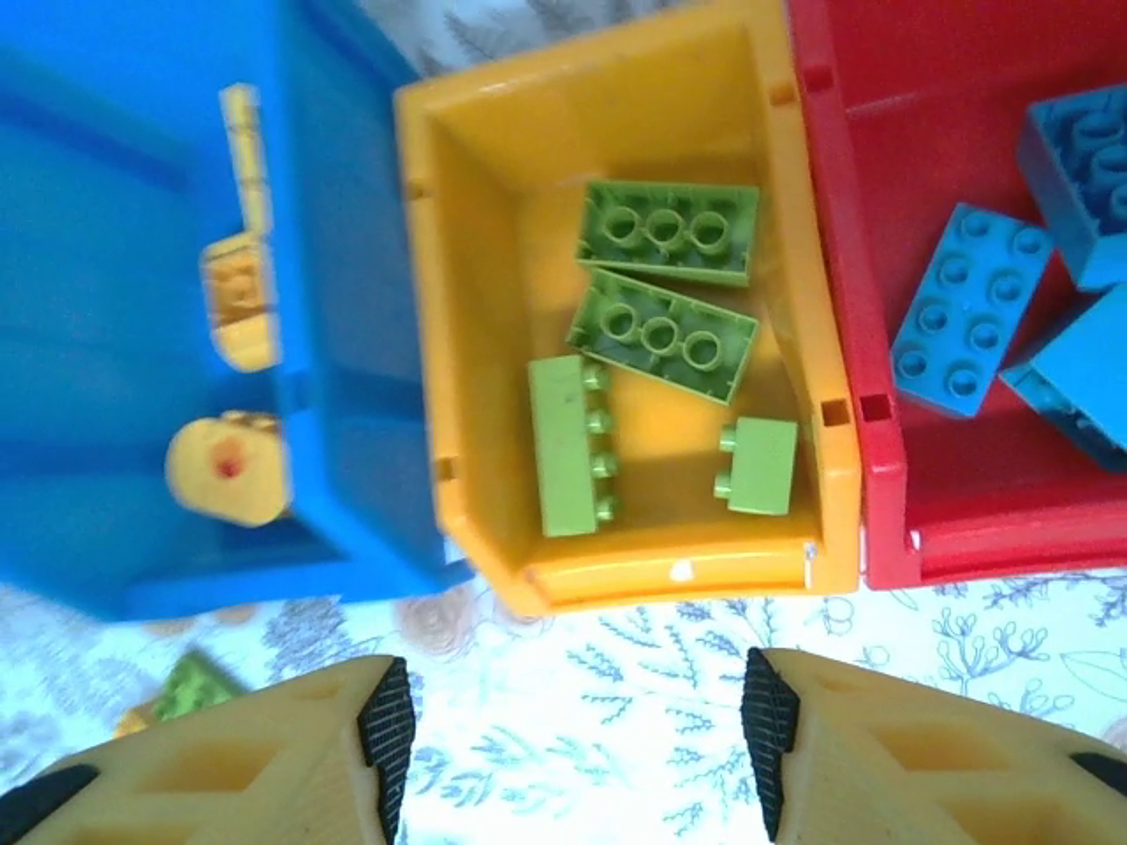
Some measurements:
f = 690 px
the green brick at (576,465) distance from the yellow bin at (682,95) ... 128 millimetres
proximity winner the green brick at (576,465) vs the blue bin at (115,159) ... the green brick
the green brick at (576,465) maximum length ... 63 millimetres
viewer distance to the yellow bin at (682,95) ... 224 millimetres
